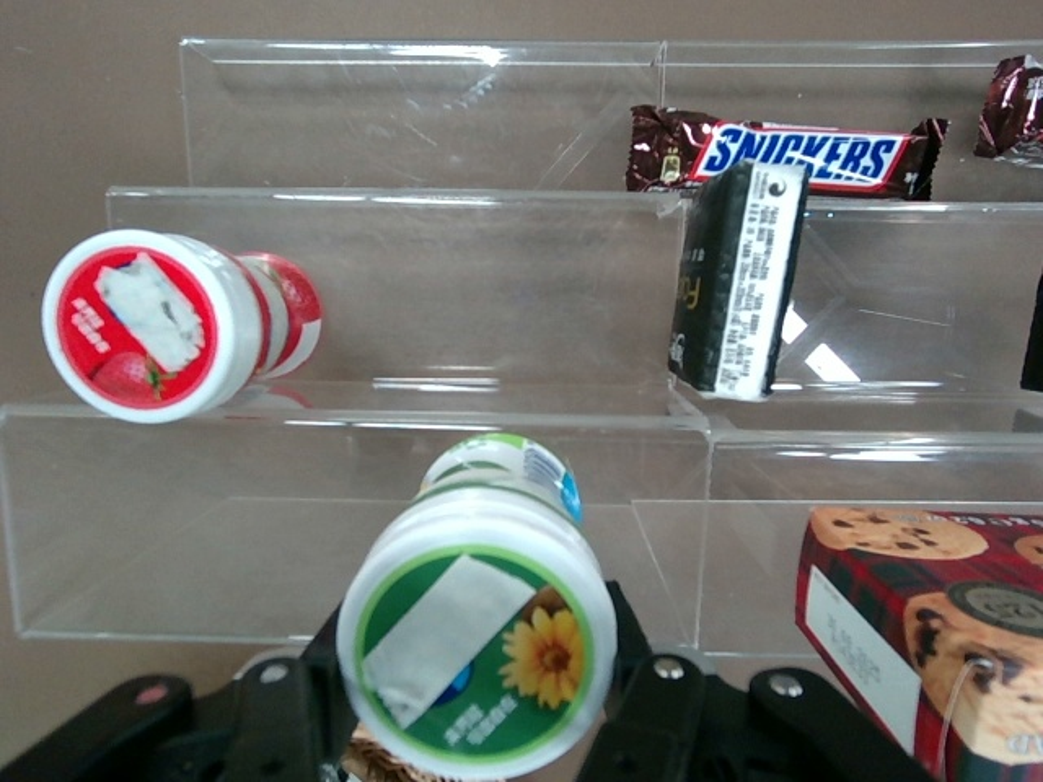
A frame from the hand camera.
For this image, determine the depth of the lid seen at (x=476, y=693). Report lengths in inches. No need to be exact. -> It's about 5 inches away.
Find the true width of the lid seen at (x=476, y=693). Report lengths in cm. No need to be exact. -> That'd be about 5 centimetres.
